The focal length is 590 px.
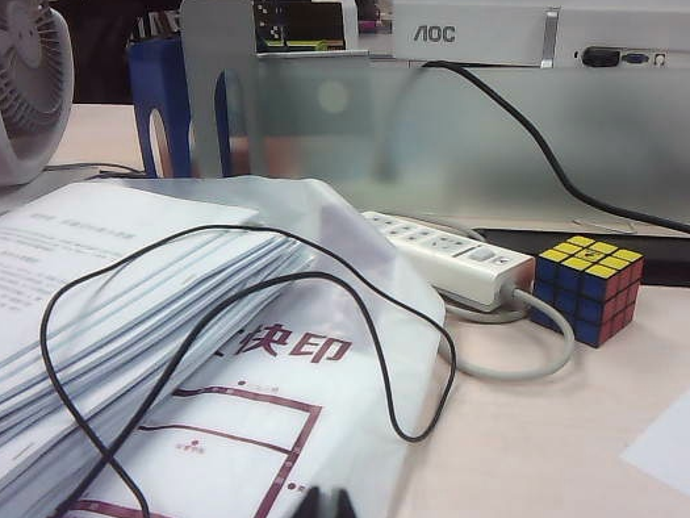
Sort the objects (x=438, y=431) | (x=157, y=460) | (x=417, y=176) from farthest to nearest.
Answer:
(x=417, y=176)
(x=438, y=431)
(x=157, y=460)

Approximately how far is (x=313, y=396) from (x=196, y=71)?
1.074ft

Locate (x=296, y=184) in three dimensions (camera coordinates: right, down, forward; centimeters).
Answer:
(-4.2, -6.4, 52.1)

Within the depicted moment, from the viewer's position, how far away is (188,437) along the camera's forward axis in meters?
0.32

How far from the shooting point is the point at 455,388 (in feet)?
1.29

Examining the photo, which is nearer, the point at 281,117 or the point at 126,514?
the point at 126,514

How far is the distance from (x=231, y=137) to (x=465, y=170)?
258 millimetres

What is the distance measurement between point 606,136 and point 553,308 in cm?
26.0

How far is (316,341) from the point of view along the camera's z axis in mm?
397

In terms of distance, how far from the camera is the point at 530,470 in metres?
0.33

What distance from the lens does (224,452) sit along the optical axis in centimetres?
31.2

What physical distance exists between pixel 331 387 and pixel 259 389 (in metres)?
0.04

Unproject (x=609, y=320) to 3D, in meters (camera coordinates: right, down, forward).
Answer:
(0.194, 0.045, 0.427)

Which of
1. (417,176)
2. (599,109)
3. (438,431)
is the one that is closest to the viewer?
(438,431)

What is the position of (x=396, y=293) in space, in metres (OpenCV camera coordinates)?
(0.037, 0.025, 0.425)

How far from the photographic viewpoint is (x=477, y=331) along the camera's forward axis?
45.6 cm

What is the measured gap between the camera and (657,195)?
24.58 inches

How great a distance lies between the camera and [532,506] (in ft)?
1.00

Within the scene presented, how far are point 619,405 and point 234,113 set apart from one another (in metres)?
0.47

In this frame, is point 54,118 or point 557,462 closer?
point 557,462

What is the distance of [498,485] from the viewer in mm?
317

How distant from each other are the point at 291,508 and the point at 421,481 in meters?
0.08

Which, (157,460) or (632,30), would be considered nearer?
(157,460)
